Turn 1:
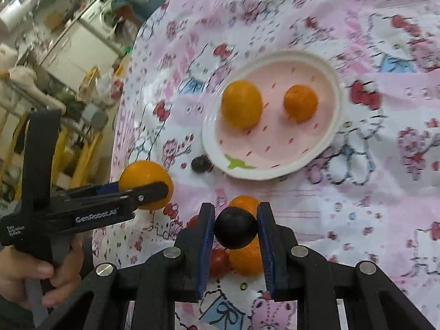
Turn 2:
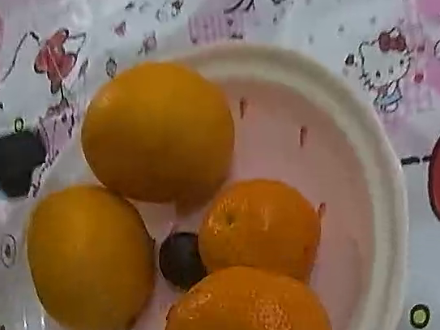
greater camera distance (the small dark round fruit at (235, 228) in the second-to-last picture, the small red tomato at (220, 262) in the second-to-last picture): The small red tomato
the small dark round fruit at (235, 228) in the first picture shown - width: 2.3 centimeters
